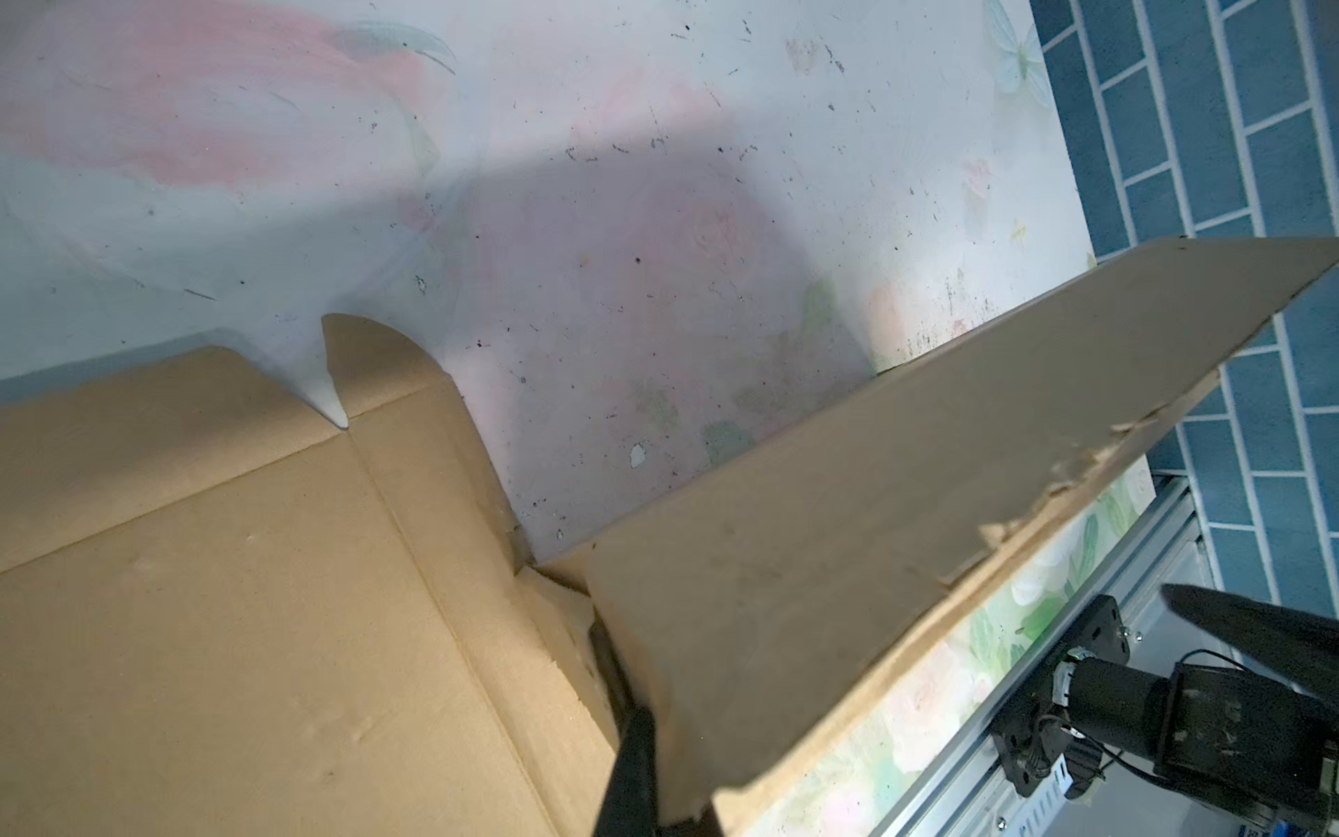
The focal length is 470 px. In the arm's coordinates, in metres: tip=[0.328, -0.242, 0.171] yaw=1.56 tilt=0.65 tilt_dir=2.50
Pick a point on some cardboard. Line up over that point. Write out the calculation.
Cardboard: at (276, 660)
Going straight down, the gripper lands at: (517, 577)
Error right in the image ≈ -0.100 m
Error up in the image ≈ -0.024 m
Image right, in the arm's axes = (cos(yaw), sin(yaw)) = (cos(1.56), sin(1.56)) = (0.011, 1.000)
Image up, in the arm's axes = (-sin(yaw), cos(yaw)) = (-1.000, 0.011)
Move = error right × image right + error up × image up = -0.100 × (0.011, 1.000) + (-0.024) × (-1.000, 0.011) = (0.023, -0.100) m
New position = tip + move = (0.328, -0.242) + (0.023, -0.100) = (0.351, -0.342) m
Distance to move = √(0.023² + (-0.100)²) = 0.103 m
Lined up to begin with (within 0.02 m)? 0.103 ≥ 0.02, so no
